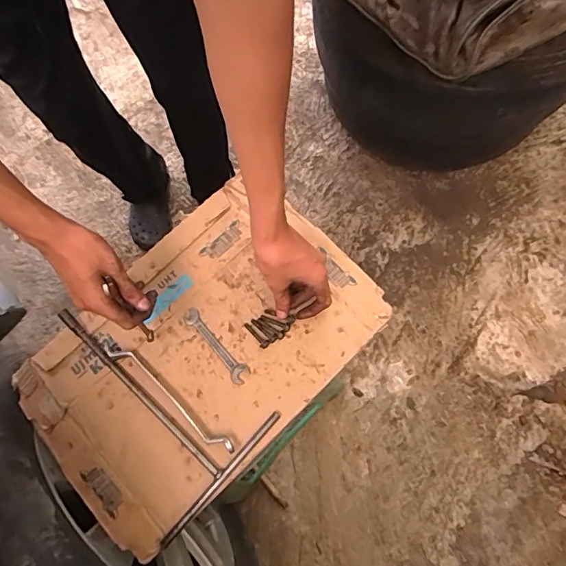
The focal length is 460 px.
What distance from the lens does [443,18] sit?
1.995 feet

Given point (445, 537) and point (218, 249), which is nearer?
point (218, 249)

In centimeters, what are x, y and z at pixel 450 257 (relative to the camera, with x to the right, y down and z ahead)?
(39.0, -5.8, 107.2)

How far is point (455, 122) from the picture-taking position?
0.842 meters

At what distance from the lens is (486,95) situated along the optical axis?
2.449 feet

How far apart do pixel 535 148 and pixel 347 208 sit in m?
0.468

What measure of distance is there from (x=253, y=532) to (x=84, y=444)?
53.4 cm

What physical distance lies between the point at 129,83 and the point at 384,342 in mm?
937

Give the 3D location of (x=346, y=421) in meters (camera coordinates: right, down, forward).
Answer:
(0.138, 0.302, 1.004)

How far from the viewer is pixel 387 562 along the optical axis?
0.900 meters

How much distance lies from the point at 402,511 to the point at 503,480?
0.211 m

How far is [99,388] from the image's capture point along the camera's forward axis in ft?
1.902

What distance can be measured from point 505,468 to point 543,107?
700mm

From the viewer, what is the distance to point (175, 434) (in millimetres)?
561

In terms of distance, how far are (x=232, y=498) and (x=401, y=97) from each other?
792 millimetres

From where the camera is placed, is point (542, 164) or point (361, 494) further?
point (542, 164)

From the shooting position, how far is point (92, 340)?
1.956 feet

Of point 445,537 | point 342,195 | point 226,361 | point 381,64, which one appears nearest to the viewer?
point 226,361

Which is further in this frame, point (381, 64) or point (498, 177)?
point (498, 177)

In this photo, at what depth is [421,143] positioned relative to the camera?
93.3 centimetres

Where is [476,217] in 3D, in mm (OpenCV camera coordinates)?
(454, -154, 1082)

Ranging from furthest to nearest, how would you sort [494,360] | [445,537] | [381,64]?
[494,360], [445,537], [381,64]

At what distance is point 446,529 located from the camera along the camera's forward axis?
90.6 centimetres
